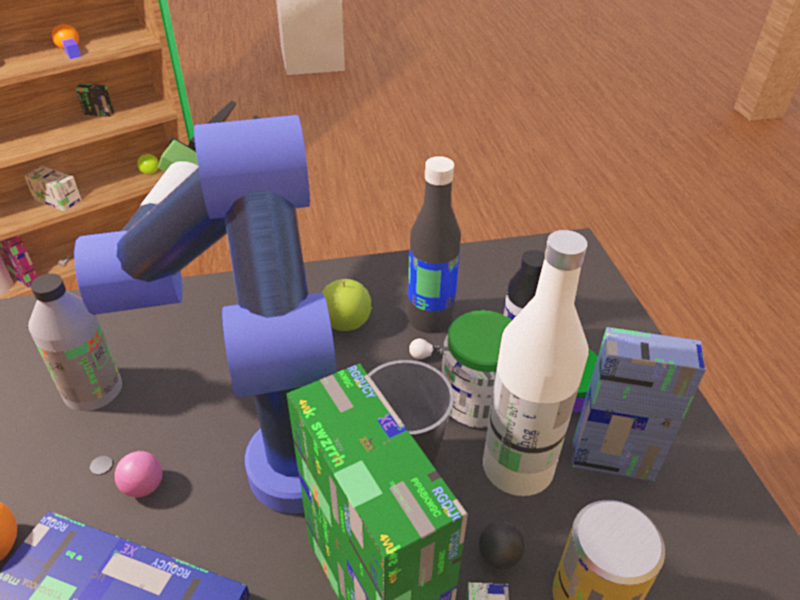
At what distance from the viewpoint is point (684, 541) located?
26.96 inches

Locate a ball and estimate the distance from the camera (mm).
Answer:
(138, 474), 687 mm

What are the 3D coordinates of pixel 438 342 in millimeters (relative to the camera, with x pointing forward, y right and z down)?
(880, 49, 54)

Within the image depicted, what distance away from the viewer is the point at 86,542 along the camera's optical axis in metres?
0.654

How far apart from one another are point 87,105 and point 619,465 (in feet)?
5.783

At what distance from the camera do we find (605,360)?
634mm

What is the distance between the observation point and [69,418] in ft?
2.578

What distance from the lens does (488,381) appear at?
0.723 m

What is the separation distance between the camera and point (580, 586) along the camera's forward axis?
576 millimetres

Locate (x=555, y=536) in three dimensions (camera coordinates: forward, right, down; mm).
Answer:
(687, 153, 233)

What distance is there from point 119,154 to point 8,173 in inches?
11.98

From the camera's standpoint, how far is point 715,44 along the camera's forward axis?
3397 mm

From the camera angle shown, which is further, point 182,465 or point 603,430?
point 182,465

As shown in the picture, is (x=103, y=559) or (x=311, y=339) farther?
(x=103, y=559)

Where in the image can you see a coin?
[101, 465]

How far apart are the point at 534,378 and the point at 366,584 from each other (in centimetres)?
21.9

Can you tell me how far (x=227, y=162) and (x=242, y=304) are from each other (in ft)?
0.386

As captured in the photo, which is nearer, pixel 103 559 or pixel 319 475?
pixel 319 475

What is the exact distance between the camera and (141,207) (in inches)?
28.96
